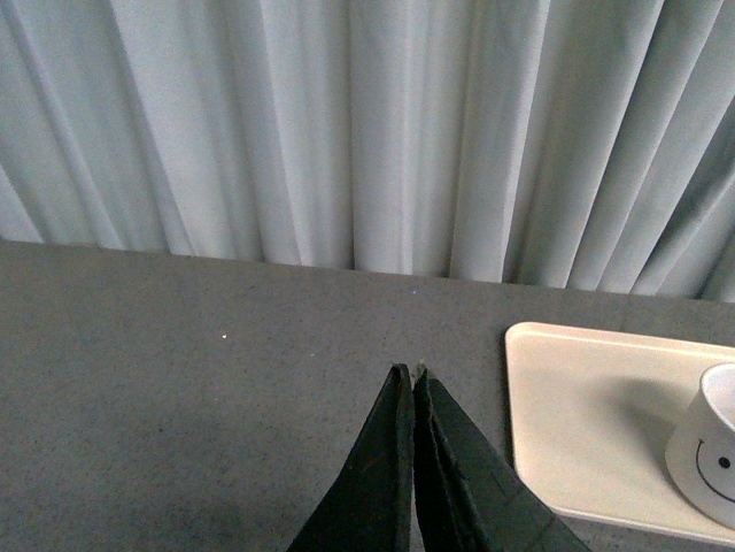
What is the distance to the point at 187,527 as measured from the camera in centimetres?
32.4

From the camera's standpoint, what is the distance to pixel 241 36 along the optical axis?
472 mm

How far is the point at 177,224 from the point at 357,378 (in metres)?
0.352

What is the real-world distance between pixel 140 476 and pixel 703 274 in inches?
26.61

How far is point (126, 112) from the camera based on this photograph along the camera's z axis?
55.5 cm

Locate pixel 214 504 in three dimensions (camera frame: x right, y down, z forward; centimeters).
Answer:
(-11.4, 16.5, 33.9)

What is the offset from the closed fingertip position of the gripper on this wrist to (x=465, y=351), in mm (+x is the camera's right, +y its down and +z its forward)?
(98, 53, 396)

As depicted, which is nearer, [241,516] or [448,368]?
[241,516]

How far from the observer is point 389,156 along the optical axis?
1.745 ft

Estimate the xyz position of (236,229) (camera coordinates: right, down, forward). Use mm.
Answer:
(-189, -77, 660)

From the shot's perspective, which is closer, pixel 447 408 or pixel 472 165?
pixel 447 408

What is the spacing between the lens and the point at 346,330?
0.528 meters

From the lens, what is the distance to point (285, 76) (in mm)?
499

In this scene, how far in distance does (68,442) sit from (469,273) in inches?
18.88

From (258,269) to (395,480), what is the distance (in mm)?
605

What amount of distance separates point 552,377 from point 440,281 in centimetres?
21.2

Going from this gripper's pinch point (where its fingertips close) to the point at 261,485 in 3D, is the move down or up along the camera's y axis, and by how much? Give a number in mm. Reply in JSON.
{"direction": "down", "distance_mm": 136}

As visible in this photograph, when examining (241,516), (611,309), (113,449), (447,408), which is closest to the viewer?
(447,408)

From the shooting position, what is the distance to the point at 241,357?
1.586ft

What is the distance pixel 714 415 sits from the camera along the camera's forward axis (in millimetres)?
309

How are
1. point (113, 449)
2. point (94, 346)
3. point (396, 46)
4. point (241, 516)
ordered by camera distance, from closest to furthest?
1. point (241, 516)
2. point (113, 449)
3. point (396, 46)
4. point (94, 346)

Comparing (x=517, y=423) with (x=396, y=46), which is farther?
(x=396, y=46)

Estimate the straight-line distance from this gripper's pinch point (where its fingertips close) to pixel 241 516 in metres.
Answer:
0.292

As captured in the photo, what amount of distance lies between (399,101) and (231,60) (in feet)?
0.641

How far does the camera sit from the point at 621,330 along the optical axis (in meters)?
0.532

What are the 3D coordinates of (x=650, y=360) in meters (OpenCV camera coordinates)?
(0.303, 0.083, 0.486)

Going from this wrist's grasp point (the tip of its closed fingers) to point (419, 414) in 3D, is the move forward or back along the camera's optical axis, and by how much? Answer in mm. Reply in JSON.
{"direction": "back", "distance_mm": 19}
